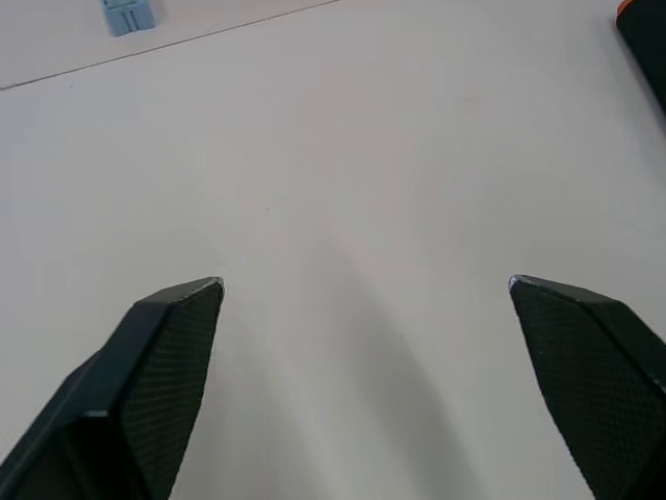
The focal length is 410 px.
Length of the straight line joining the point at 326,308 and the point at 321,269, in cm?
about 1.8 centimeters
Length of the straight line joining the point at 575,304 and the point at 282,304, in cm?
about 10.9 centimeters
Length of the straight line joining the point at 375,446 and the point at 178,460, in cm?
about 7.9 centimeters
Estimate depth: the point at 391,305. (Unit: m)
about 0.161 meters
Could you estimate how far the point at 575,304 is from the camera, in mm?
about 73 millimeters
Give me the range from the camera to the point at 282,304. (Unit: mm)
about 161 millimeters
